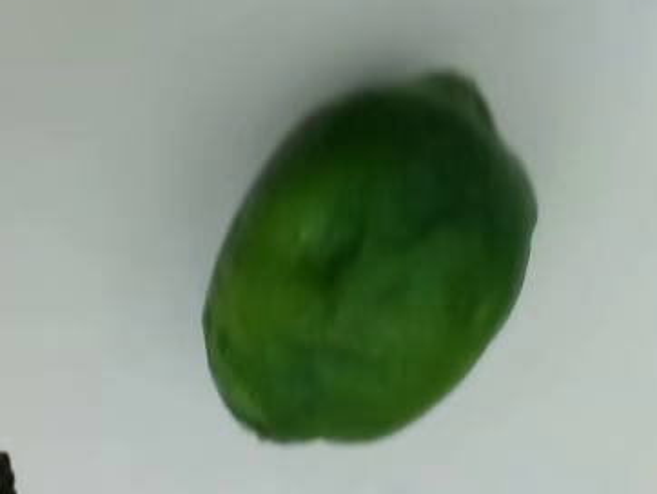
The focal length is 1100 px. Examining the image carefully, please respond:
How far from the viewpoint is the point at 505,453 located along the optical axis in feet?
0.86

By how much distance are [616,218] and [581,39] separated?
0.137 feet

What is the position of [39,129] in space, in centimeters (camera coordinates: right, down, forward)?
(-6.9, -2.8, 26.3)

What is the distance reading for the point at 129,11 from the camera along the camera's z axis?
258mm

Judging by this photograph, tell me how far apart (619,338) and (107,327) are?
4.75 inches

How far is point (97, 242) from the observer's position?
0.27 metres

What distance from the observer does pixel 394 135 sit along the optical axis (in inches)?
8.61

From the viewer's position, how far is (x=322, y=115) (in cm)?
25.8

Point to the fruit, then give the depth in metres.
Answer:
(371,258), 0.207 metres

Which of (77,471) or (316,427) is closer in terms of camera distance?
(316,427)

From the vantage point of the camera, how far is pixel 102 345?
0.879ft

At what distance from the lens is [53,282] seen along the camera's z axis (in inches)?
10.52

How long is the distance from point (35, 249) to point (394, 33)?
10.0 cm

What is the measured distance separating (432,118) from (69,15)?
0.310ft

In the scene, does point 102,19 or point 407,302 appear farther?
point 102,19

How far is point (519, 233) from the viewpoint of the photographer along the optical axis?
0.23 m

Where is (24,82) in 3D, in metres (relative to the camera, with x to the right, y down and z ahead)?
(-0.072, -0.039, 0.262)
